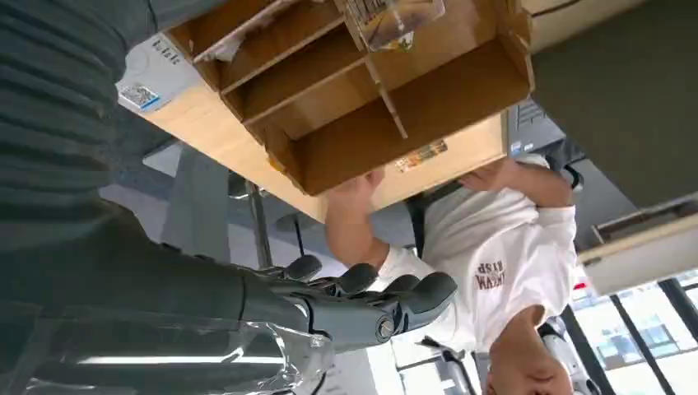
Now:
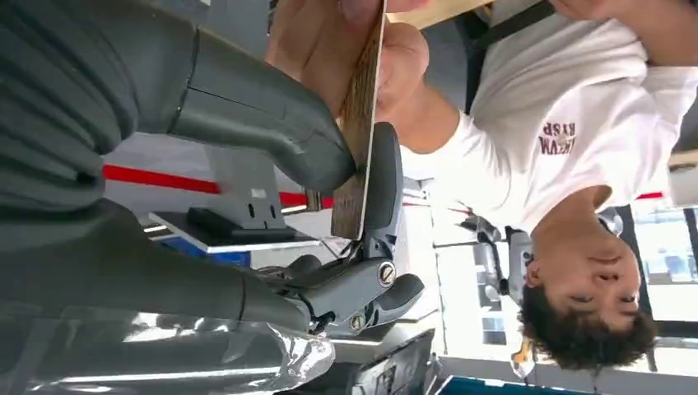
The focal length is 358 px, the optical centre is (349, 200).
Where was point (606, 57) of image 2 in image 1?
[509, 211]
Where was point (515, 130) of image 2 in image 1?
[455, 271]
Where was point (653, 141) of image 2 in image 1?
[559, 263]
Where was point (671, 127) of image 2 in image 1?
[566, 249]
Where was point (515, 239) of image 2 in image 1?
[480, 354]
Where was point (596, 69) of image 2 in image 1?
[505, 220]
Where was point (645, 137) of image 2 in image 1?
[552, 261]
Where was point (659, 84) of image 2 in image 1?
[547, 220]
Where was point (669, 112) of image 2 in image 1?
[561, 239]
